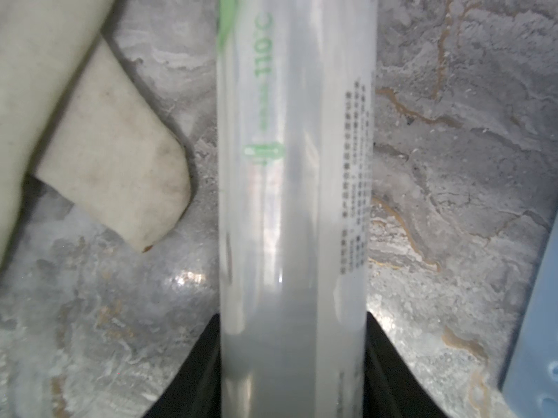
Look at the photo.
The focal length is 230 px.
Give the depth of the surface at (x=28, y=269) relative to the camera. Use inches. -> 3.9 in or so.
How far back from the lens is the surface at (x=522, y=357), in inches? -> Estimated at 4.3 in.
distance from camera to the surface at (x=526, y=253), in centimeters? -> That's 11.0 cm.
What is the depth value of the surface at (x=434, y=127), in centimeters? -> That's 10.0 cm.
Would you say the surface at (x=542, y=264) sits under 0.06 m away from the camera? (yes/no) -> no
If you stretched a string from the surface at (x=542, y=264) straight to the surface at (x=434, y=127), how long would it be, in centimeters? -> Looks like 8.4 cm.
